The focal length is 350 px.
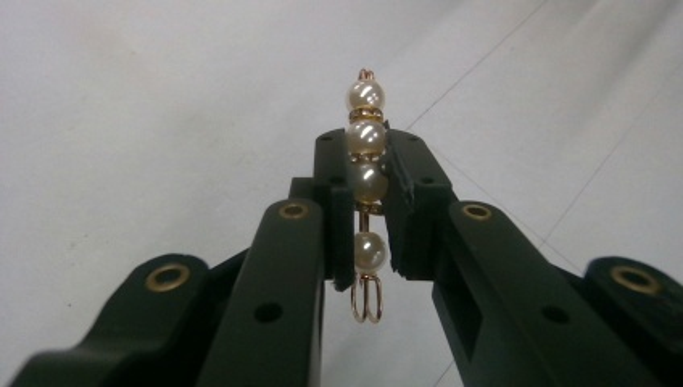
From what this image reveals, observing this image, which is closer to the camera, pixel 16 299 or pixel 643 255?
pixel 16 299

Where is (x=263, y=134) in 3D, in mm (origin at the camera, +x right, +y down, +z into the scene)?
(-43, -32, 191)

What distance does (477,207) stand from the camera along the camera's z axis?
0.08 m

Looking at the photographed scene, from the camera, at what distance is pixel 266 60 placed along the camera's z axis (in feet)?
0.69

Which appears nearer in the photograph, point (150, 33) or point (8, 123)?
point (8, 123)

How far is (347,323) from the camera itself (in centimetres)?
15.6

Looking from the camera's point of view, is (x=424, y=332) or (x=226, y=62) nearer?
(x=424, y=332)

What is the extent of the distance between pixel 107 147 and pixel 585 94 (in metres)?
0.28

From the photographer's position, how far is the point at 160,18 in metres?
0.22

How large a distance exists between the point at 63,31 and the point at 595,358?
28.8cm

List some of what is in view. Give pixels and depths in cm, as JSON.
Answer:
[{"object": "pearl hair clip", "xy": [364, 137], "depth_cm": 11.0}]

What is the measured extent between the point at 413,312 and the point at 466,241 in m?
0.10

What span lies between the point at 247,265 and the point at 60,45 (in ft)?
0.76

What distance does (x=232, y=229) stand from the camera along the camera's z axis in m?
0.17

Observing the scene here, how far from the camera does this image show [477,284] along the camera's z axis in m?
0.07

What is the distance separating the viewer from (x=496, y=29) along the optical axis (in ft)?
0.75

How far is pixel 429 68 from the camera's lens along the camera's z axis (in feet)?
0.70

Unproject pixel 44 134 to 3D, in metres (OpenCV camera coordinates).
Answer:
(-0.158, -0.031, 0.184)
